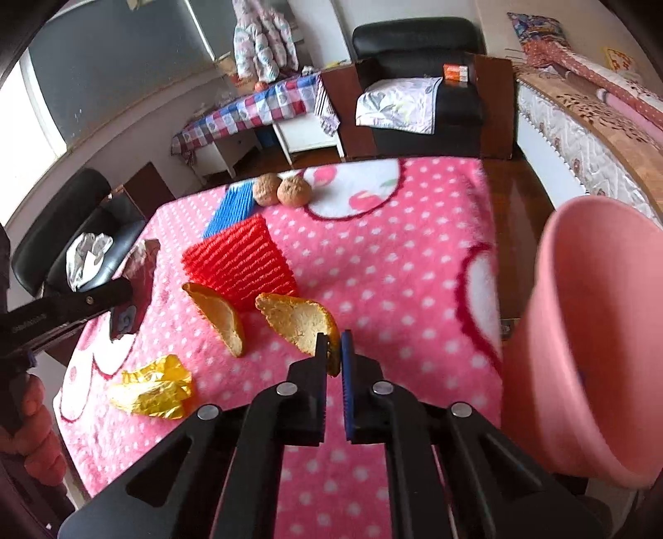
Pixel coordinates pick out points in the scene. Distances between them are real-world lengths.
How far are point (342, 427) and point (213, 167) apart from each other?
205.1 centimetres

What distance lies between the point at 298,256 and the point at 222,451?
174 mm

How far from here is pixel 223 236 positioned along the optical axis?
0.577ft

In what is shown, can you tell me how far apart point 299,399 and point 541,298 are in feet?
0.415

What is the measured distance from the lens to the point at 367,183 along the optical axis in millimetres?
247

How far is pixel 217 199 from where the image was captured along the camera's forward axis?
330 mm

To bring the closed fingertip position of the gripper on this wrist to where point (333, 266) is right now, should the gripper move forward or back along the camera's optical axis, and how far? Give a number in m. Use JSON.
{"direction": "forward", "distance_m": 0.069}

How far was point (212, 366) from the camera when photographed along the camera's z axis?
0.170 metres

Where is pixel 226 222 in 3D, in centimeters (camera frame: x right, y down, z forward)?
(-12.1, -5.8, 27.0)

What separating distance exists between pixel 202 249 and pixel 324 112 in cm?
123.3

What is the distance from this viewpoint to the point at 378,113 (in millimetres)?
1006

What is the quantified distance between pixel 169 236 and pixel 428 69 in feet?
5.124

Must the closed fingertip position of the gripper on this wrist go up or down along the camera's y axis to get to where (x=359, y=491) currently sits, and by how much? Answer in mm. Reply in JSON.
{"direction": "down", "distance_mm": 74}

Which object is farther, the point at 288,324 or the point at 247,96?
the point at 247,96

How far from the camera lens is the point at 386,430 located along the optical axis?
6.5cm

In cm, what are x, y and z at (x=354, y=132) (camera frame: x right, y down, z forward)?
(11.1, -73.3, 118.3)

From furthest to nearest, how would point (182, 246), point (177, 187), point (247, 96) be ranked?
point (177, 187), point (247, 96), point (182, 246)

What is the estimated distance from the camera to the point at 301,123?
1.278 meters

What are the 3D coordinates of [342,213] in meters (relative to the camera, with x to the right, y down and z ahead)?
(0.009, -0.056, 0.235)

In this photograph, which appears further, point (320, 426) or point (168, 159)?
point (168, 159)

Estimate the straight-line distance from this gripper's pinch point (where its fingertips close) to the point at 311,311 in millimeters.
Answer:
22

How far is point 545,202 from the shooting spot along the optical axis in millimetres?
768

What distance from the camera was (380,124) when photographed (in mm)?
1050

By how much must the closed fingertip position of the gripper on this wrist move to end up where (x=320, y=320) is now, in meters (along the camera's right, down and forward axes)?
(-0.008, -0.012, 0.003)

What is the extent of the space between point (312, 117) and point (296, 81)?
0.775ft

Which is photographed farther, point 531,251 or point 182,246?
point 531,251

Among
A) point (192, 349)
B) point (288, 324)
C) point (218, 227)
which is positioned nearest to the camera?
point (288, 324)
